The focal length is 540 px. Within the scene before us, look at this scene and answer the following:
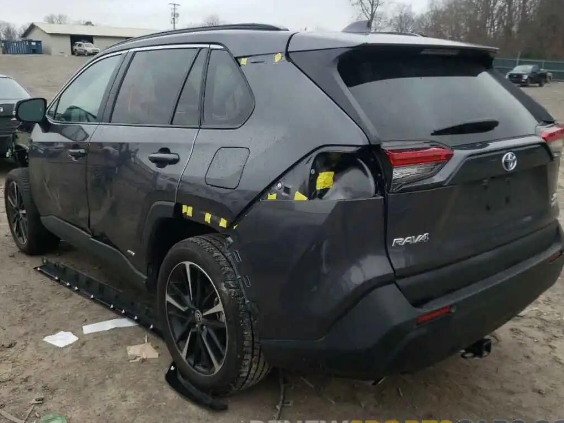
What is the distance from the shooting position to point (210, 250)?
106 inches

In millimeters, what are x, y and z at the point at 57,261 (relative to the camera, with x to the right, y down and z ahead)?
(-2078, 465, 4967)

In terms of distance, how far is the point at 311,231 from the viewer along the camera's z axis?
7.25 ft

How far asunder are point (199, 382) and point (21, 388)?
1.02 m

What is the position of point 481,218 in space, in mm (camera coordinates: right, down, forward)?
(893, 33, 2484)

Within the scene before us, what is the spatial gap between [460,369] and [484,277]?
38.1 inches

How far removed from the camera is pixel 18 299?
164 inches

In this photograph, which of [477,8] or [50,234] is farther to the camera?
[477,8]

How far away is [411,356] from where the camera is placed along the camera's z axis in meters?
2.28

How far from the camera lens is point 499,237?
2602 mm

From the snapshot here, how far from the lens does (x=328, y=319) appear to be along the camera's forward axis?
227cm

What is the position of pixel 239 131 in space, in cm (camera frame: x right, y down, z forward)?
(-20, -39, 260)

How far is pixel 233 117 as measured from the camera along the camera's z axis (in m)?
2.68

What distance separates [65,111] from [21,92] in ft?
17.9

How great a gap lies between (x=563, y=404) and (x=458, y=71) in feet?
6.00

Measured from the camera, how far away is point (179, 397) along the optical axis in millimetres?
2946

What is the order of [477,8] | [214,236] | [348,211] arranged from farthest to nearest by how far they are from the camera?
[477,8] > [214,236] > [348,211]

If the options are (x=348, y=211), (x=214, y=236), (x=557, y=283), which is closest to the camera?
(x=348, y=211)

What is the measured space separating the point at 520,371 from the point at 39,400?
2.72 meters

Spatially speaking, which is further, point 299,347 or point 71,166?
point 71,166

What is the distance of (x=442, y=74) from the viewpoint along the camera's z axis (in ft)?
8.74

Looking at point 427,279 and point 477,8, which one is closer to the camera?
point 427,279

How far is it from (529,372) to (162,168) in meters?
2.42
